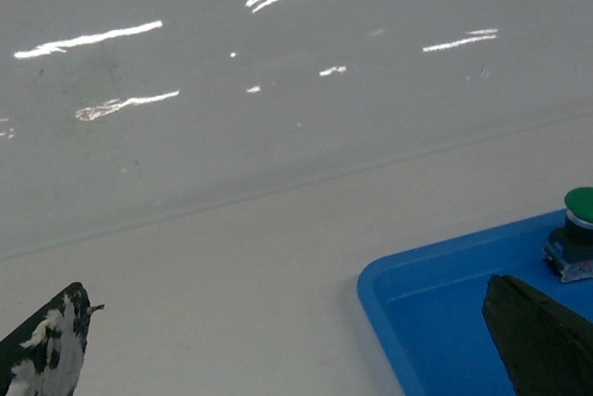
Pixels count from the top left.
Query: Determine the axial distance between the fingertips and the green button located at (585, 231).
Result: Approx. 21.6 centimeters.
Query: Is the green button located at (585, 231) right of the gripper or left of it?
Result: Hmm, right.
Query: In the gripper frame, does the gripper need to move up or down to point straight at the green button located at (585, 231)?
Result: It's down.
